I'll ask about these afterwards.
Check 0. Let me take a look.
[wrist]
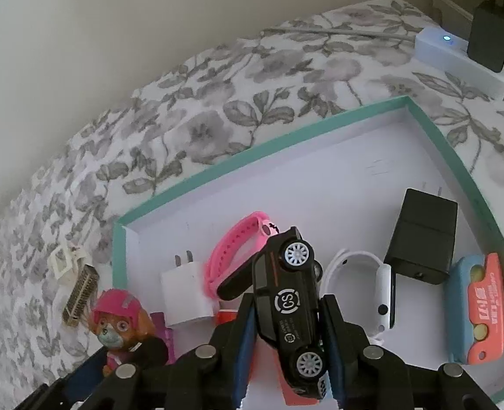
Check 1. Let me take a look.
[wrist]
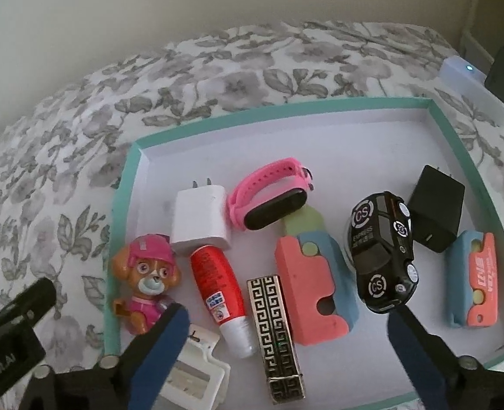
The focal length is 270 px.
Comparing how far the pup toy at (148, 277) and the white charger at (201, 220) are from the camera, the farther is the white charger.
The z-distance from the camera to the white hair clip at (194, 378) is 13.5 centimetres.
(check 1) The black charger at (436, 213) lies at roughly 14.7 centimetres from the camera.
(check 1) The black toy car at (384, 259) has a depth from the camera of 12.0 centimetres.
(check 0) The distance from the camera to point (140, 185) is 29.7 centimetres.
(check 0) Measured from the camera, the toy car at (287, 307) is 9.5 centimetres away.
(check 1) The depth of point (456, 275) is 13.8 centimetres.
